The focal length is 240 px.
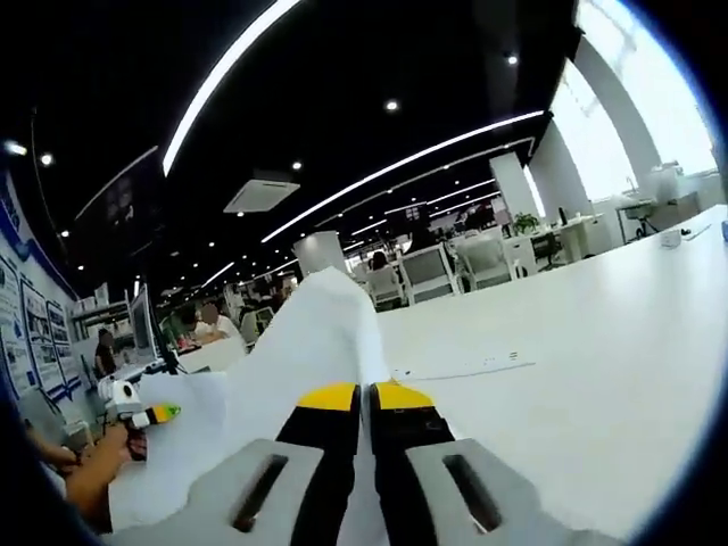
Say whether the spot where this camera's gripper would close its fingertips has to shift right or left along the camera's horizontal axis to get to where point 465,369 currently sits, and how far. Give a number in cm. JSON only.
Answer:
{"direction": "right", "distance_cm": 16.1}

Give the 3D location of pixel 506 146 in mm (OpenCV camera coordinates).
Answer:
(3140, -2870, 4026)

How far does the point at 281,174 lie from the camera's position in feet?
10.39

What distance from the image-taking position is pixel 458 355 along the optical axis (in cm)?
42.1

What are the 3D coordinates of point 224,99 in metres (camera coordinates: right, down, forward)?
(-1.404, -1.778, 1.602)

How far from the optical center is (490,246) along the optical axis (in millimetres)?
2079

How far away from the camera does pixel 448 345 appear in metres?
0.48

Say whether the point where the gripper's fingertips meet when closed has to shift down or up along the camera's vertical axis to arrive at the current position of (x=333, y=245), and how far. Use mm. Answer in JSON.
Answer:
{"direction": "up", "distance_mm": 814}

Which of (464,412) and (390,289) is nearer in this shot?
(464,412)

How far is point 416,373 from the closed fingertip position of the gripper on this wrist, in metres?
0.32

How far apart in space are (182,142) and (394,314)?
226.4 cm

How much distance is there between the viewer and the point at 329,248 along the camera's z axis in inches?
225.90

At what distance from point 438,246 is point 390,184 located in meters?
3.71

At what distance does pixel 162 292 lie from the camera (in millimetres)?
4618

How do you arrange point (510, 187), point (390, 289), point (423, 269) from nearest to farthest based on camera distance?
point (423, 269) < point (390, 289) < point (510, 187)

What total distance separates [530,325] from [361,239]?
568.1cm

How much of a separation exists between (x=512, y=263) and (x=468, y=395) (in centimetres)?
225.9

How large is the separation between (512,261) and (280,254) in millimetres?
4886

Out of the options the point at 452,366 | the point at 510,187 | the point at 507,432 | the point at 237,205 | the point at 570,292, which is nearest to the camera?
the point at 507,432

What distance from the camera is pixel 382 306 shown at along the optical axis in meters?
3.84

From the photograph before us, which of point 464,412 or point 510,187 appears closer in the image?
point 464,412

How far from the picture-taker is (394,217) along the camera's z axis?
2.95 m

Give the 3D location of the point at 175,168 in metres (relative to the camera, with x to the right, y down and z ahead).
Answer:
(-2.400, -1.367, 2.111)

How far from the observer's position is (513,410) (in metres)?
0.21

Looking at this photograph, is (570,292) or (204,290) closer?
(570,292)

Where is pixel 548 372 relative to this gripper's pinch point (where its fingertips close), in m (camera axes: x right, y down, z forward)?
(0.244, 0.078, 0.111)

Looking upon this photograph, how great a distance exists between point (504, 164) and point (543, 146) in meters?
1.13
